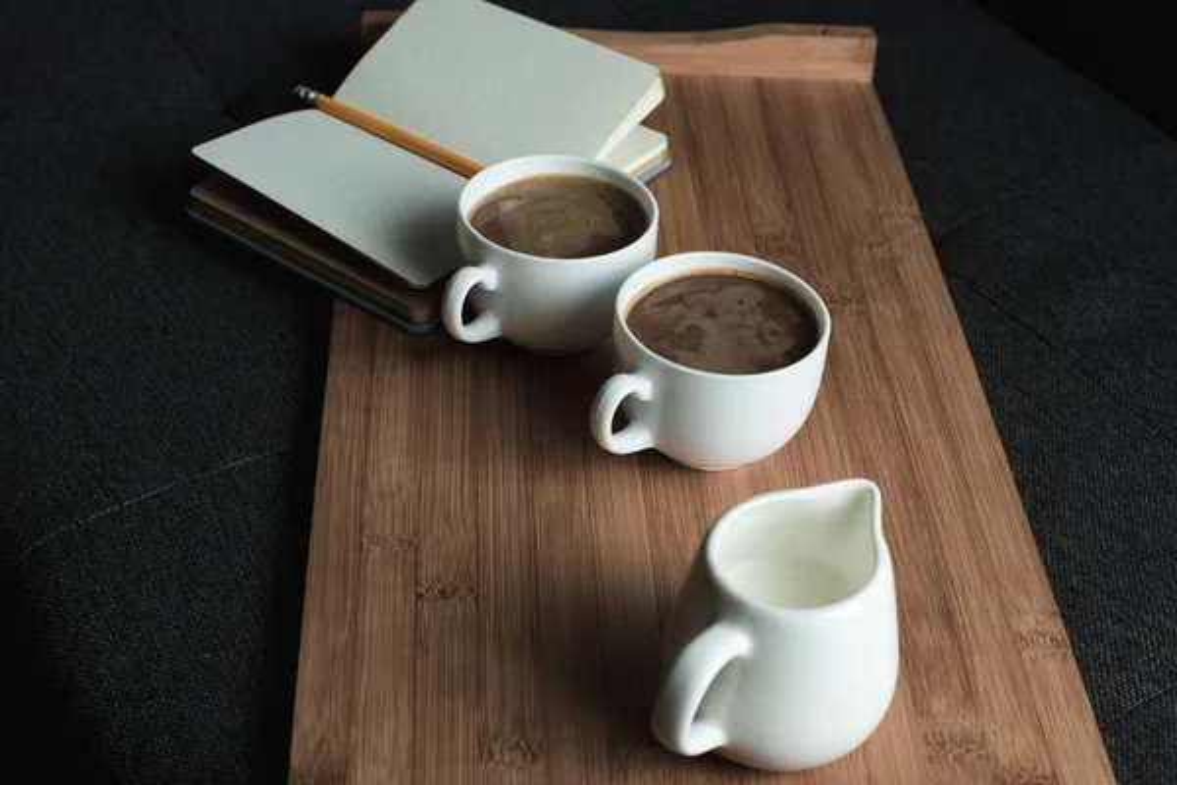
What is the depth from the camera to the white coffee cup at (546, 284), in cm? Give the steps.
Opposite edges: (457, 237), (658, 237)
Real size parallel to the image plane ≈ 11.3 cm
Apparent size = 658 - 457 = 201 px
Focal length ≈ 1440 px
Distance from the camera = focal length * real size / apparent size = 1440 * 11.3 / 201 = 81.0 cm
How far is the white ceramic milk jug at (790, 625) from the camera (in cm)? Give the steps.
Opposite edges: (774, 491), (774, 772)
Real size parallel to the image plane ≈ 11.6 cm
Apparent size = 772 - 491 = 281 px
Distance from the camera = focal length * real size / apparent size = 1440 * 11.6 / 281 = 59.4 cm
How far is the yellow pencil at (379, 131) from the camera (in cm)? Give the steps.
Opposite edges: (295, 91), (478, 173)
Real size parallel to the image plane ≈ 14.0 cm
Apparent size = sqrt((478 - 295)^2 + (173 - 91)^2) = 201 px
Distance from the camera = focal length * real size / apparent size = 1440 * 14.0 / 201 = 100.3 cm
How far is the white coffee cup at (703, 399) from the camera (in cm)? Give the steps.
Opposite edges: (596, 393), (818, 393)
Real size parallel to the image plane ≈ 11.3 cm
Apparent size = 818 - 596 = 222 px
Distance from the camera = focal length * real size / apparent size = 1440 * 11.3 / 222 = 73.3 cm
